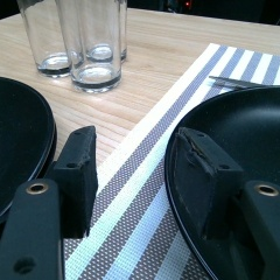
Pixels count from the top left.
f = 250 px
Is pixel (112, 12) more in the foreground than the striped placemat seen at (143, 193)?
No.
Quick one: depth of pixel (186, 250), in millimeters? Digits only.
144
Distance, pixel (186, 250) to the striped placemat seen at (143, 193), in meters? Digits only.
0.045
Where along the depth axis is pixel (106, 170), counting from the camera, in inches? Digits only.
7.4
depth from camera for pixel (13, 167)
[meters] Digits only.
0.161
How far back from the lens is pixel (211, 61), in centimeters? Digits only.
33.4
